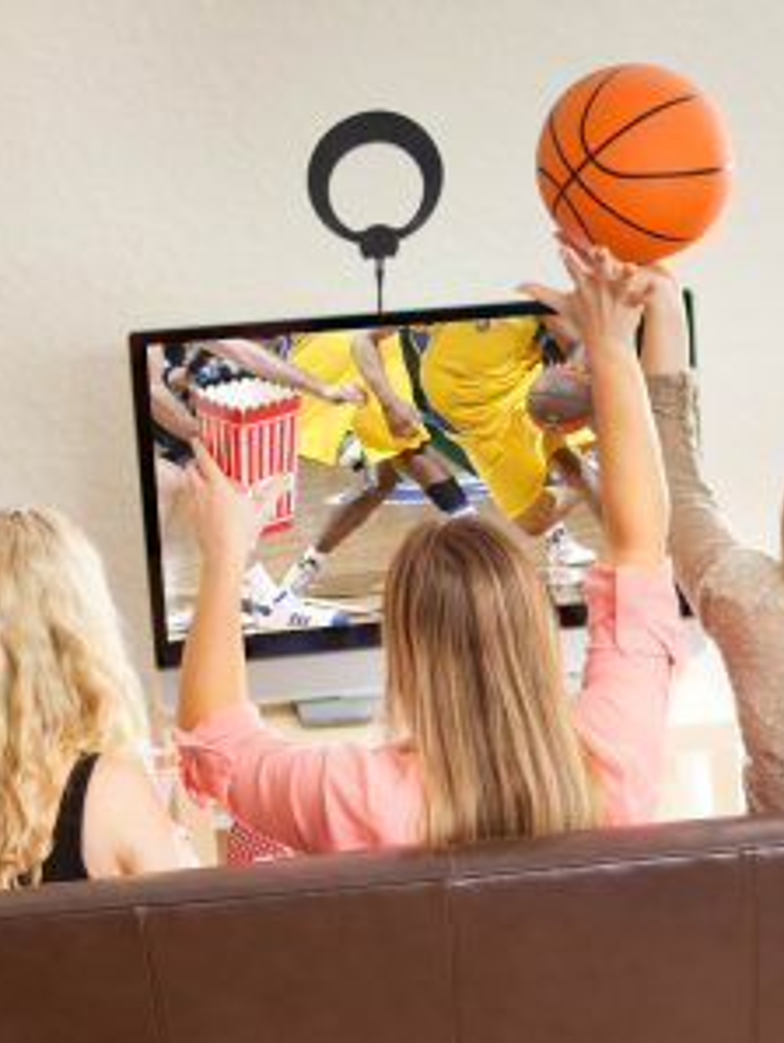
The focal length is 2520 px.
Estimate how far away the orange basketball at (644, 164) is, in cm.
335.0
